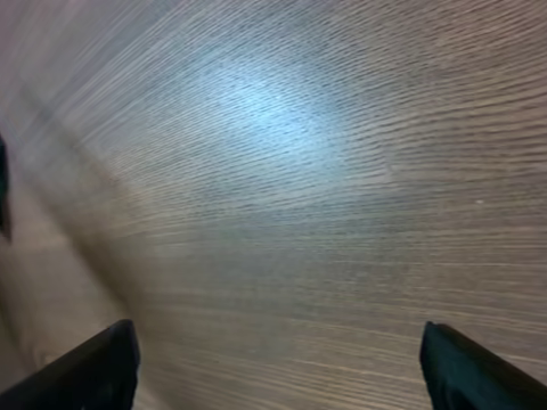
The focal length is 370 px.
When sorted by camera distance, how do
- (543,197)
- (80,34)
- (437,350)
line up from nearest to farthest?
(437,350), (543,197), (80,34)

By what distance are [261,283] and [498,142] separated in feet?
0.609

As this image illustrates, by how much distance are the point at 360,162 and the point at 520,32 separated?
90 millimetres

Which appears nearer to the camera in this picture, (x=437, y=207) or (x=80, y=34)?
(x=437, y=207)

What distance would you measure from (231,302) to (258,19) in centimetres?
21.4

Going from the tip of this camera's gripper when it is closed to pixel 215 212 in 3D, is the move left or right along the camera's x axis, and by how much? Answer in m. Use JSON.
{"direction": "left", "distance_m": 0.048}

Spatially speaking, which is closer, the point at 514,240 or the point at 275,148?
the point at 514,240

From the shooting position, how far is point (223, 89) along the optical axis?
0.249 meters

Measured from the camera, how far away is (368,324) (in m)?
0.230

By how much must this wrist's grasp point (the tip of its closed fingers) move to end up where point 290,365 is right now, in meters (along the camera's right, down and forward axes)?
(0.010, 0.091, 0.194)

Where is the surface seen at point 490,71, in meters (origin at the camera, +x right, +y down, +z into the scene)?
(0.092, -0.057, 0.152)

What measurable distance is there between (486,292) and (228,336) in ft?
0.728

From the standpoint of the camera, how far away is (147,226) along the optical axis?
1.181ft

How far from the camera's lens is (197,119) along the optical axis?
0.273m

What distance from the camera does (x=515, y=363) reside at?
0.591 ft

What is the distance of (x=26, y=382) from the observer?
6.4 cm

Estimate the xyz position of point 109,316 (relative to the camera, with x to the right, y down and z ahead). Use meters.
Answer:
(-0.210, 0.143, 0.482)

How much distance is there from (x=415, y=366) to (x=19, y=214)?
0.611 meters

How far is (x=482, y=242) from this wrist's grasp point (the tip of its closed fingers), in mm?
126

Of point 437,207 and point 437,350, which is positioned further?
point 437,207

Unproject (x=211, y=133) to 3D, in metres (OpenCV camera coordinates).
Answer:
(-0.044, -0.051, 0.269)

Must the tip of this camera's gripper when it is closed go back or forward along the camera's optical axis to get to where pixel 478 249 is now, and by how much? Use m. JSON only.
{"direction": "forward", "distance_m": 0.081}

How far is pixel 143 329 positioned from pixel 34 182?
25.7cm

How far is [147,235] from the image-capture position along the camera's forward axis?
365mm

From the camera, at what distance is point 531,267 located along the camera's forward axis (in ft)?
0.536

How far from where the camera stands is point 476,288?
0.595ft

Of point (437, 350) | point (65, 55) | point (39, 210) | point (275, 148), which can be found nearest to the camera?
point (437, 350)
